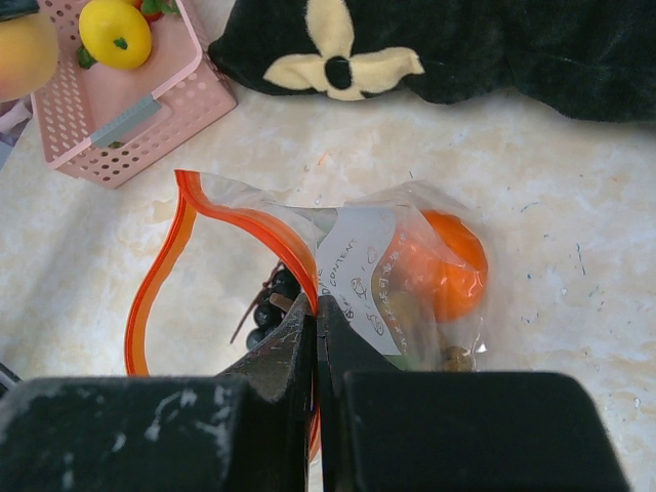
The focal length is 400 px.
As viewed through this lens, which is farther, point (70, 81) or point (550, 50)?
point (70, 81)

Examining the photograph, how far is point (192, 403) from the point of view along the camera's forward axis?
0.033m

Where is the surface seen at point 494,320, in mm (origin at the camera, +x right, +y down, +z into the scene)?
(129, 55, 310)

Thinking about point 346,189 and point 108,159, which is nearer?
point 346,189

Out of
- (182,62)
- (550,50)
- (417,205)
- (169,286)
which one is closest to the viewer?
(550,50)

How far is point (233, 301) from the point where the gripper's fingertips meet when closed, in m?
0.260

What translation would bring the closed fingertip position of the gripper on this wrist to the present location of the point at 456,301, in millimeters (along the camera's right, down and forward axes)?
(90, 15, 118)

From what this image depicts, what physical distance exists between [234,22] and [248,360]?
14.48 inches

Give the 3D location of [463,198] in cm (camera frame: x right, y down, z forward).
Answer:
(11.7, -4.4, 34.5)

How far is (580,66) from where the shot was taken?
268mm

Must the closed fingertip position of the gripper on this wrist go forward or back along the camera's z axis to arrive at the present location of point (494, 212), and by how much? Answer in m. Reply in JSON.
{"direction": "forward", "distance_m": 0.184}

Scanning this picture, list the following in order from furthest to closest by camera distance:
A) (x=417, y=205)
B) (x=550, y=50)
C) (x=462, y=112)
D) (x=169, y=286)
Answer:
(x=169, y=286), (x=462, y=112), (x=417, y=205), (x=550, y=50)

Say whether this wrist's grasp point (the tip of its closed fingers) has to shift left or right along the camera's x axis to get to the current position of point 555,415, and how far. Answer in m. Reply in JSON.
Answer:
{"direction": "right", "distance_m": 0.022}

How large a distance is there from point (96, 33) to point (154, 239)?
0.268 m

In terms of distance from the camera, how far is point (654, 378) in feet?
0.878

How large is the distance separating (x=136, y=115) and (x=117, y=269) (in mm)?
174

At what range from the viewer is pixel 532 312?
0.303m

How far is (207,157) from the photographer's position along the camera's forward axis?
454 millimetres

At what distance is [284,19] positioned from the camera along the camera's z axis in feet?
1.093

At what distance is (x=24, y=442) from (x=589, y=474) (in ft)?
0.141

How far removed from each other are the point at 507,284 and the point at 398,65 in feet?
0.657

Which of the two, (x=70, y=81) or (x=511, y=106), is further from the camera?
(x=70, y=81)

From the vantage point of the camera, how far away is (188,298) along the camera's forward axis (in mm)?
411

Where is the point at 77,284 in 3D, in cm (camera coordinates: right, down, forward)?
(-29.5, 4.1, 46.9)

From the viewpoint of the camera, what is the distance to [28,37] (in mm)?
280

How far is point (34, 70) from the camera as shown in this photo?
0.295 meters

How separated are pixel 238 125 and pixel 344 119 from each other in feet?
0.416
